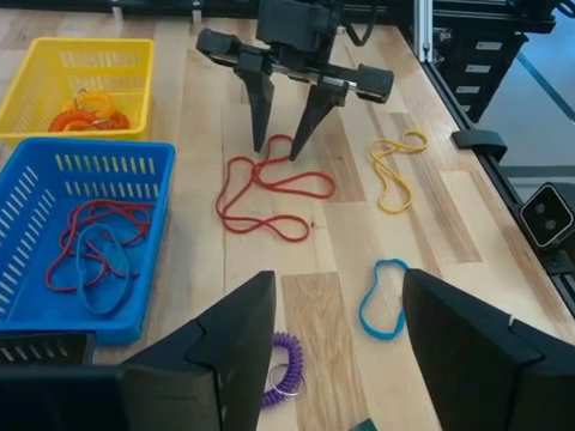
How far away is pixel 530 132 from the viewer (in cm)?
187.0

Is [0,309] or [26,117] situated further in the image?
[26,117]

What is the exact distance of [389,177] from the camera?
38.5 centimetres

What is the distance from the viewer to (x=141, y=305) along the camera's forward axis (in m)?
0.232

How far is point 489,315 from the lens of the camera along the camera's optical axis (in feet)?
0.242

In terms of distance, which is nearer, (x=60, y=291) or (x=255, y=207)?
(x=60, y=291)

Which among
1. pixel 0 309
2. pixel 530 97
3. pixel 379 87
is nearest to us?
pixel 0 309

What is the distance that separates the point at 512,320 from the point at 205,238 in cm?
27.5

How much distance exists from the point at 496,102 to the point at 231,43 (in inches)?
82.54

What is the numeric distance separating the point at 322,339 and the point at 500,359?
22.3 cm

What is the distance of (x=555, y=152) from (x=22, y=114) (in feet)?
6.891

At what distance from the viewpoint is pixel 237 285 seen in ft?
0.978

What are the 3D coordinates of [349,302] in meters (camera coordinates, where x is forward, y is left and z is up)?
(0.294, -0.047, -0.066)

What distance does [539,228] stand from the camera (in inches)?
12.90

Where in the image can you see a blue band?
(380, 297)

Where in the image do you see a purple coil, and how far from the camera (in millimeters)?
(282, 366), 260 millimeters

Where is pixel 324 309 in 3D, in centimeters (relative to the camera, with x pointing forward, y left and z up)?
(29.0, -2.8, -7.1)

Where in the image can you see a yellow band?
(394,168)

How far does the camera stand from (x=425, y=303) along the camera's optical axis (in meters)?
0.089

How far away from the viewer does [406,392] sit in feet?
0.833
